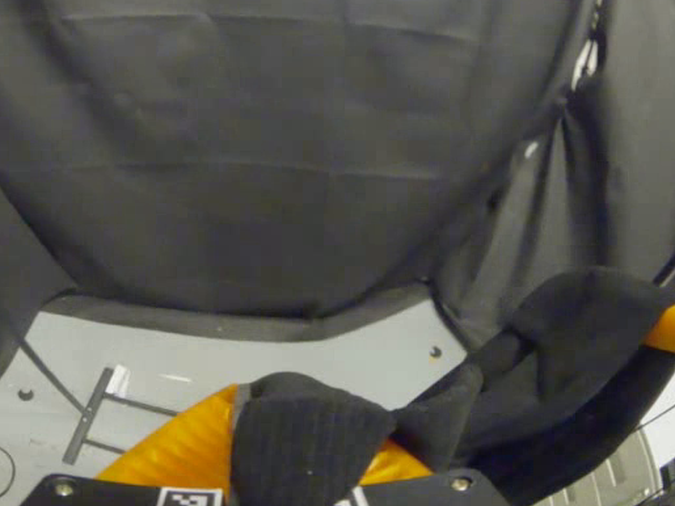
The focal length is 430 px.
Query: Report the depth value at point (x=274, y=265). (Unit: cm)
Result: About 117.8 centimetres
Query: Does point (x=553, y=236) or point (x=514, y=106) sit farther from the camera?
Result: Point (x=553, y=236)
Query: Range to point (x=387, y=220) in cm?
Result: About 114.4 centimetres
